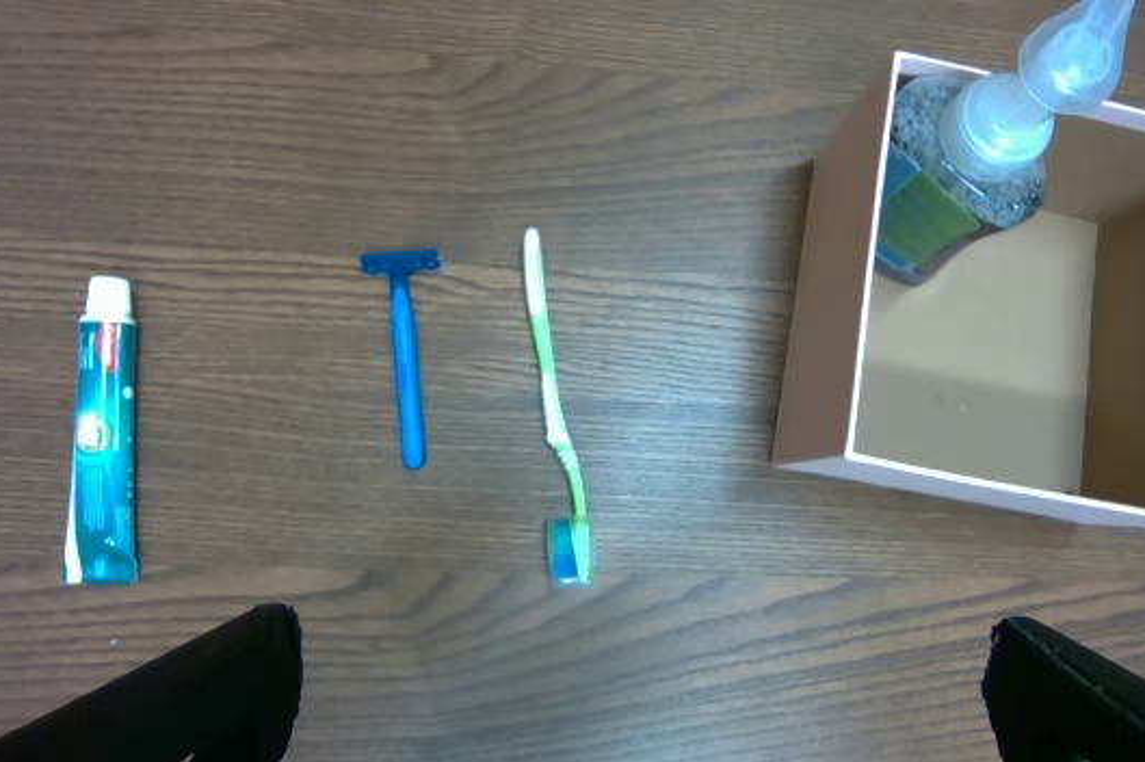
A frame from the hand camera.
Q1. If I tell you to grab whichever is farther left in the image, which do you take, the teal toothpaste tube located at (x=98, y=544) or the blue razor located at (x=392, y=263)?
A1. The teal toothpaste tube.

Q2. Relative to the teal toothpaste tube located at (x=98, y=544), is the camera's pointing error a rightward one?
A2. Yes.

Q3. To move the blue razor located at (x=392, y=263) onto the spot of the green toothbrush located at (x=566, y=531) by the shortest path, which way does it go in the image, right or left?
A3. Right.

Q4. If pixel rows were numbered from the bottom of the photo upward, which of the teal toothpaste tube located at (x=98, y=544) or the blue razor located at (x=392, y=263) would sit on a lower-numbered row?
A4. The teal toothpaste tube.

